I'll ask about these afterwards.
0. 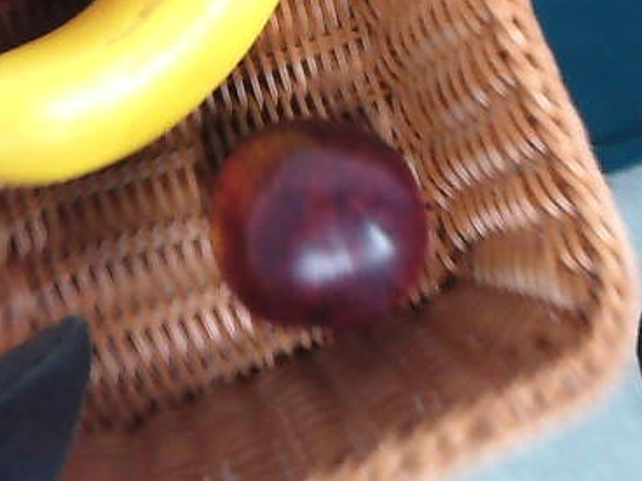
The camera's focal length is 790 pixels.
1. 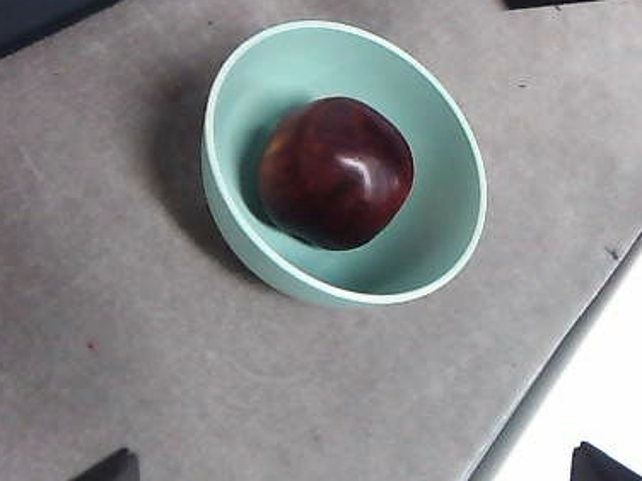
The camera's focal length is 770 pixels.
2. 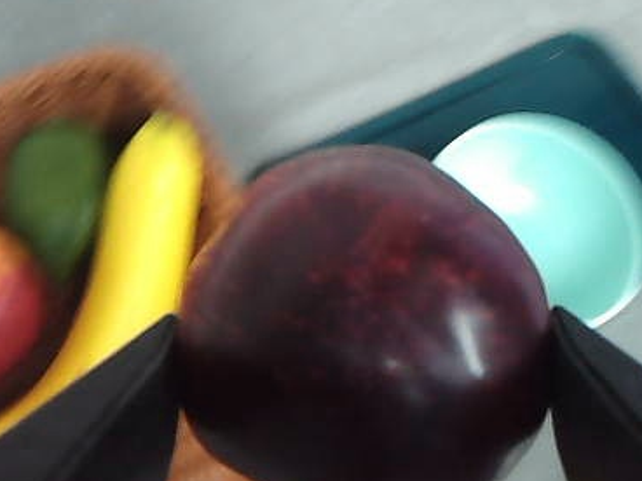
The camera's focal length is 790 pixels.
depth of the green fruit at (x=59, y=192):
384mm
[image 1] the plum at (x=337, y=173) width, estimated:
58mm
